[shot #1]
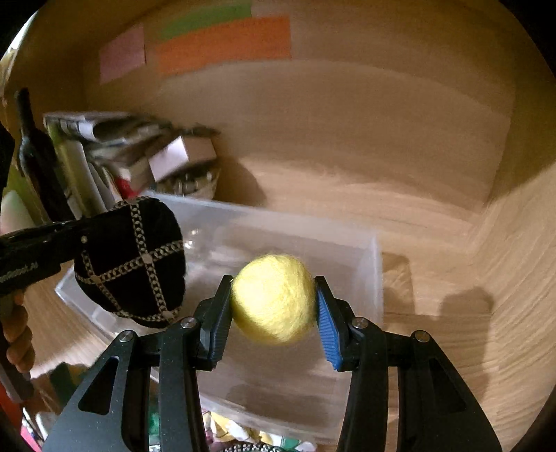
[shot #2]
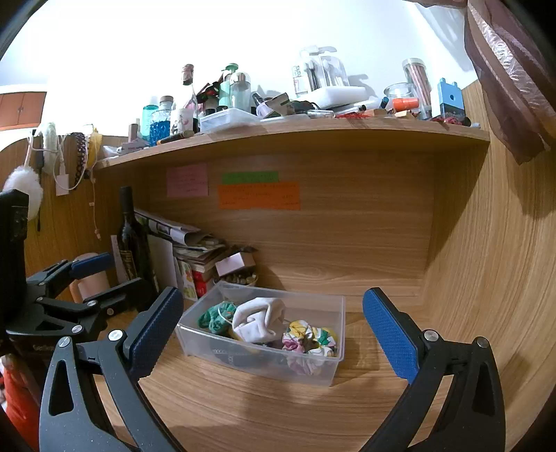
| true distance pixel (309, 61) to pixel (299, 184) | 279 mm |
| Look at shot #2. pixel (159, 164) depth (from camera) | 486 mm |
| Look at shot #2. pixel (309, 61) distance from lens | 340 mm |
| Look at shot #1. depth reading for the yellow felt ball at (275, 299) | 93 mm |
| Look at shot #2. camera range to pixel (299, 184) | 463 mm |
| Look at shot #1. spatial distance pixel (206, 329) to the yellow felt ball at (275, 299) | 35 mm |
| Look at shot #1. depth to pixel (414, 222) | 283 mm |
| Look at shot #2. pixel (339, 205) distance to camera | 449 mm |
